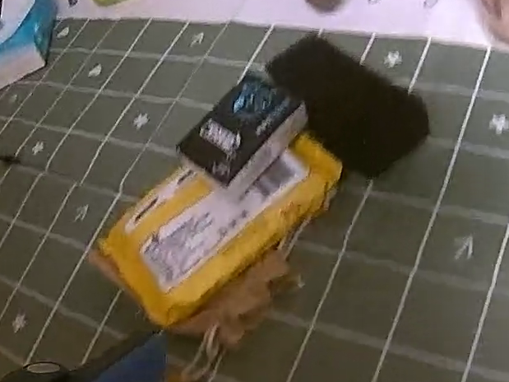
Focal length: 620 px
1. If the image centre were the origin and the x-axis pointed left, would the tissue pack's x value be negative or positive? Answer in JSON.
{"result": "positive"}
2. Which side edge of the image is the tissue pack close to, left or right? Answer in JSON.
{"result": "left"}
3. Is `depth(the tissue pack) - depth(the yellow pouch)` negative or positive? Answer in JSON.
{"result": "positive"}
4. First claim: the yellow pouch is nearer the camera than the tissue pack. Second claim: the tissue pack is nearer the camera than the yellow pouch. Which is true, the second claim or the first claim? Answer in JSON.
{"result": "the first claim"}
